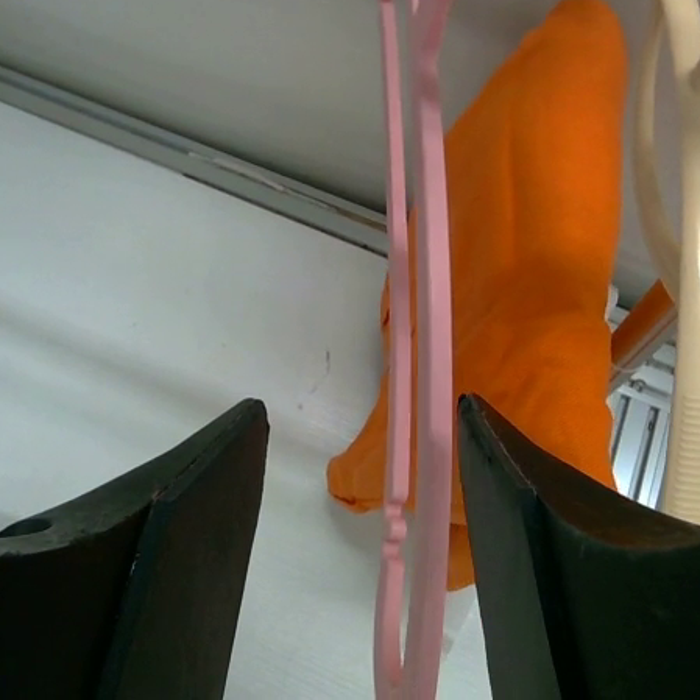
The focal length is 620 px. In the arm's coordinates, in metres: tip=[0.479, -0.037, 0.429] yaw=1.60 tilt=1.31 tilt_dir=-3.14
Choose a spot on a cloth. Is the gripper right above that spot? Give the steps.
Cloth: at (533, 158)
Where the gripper would land: (334, 555)
Gap right in the image ~ 0.080 m
Gap up in the image ~ 0.142 m
Image right, in the arm's axes = (cos(yaw), sin(yaw)) = (cos(1.60), sin(1.60)) = (-0.029, 1.000)
Image up, in the arm's axes = (-sin(yaw), cos(yaw)) = (-1.000, -0.029)
Move = gap right * image right + gap up * image up = 0.080 * (-0.029, 1.000) + 0.142 * (-1.000, -0.029) = (-0.144, 0.076) m
Target = tip + move = (0.479, -0.037) + (-0.144, 0.076) = (0.335, 0.039) m
Distance to move = sqrt((-0.144)**2 + 0.076**2) = 0.163 m
Lined up (within 0.02 m)? 0.163 >= 0.02, so no
